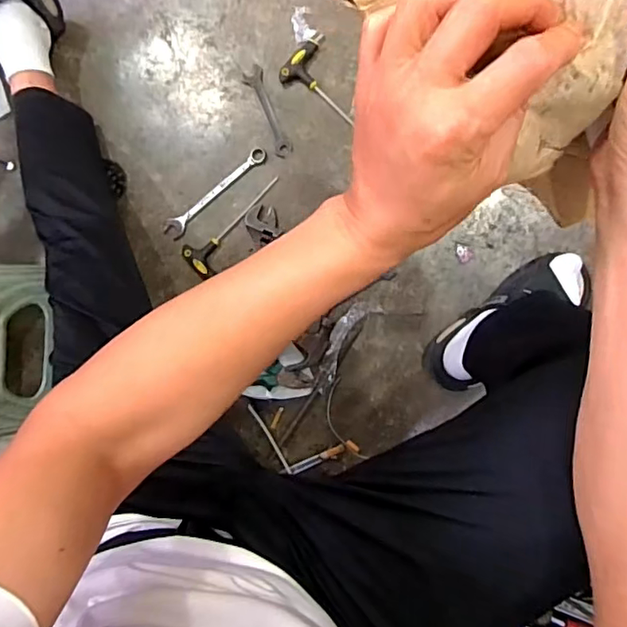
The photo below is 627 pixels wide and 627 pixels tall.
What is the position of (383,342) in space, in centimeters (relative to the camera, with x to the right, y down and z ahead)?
(11.4, 4.7, 88.3)

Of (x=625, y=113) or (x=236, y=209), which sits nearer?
(x=625, y=113)

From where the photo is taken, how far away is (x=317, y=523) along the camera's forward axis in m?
0.46

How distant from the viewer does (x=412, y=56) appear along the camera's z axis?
0.850 feet

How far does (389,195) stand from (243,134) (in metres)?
0.68

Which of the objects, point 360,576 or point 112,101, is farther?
point 112,101

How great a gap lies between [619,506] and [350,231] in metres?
0.22

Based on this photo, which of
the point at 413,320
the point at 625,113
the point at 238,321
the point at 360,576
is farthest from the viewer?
the point at 413,320

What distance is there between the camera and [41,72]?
83.5cm

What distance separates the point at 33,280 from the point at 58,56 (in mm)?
410

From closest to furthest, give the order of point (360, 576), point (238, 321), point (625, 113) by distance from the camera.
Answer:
point (625, 113) → point (238, 321) → point (360, 576)

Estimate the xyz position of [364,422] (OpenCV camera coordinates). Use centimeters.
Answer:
(8.4, 18.2, 89.4)

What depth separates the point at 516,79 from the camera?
237 millimetres

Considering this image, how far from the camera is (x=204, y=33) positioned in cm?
90.4

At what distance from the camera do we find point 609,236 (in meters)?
0.30

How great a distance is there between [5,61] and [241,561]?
32.86 inches

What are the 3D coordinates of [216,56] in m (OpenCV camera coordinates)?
(-0.165, -0.440, 0.905)

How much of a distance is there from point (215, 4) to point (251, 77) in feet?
0.47

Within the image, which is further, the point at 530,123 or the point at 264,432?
the point at 264,432

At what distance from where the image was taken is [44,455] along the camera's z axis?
291mm

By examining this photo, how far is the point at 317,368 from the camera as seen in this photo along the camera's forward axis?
2.893ft

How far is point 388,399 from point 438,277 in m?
0.21

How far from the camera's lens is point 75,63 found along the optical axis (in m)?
0.92
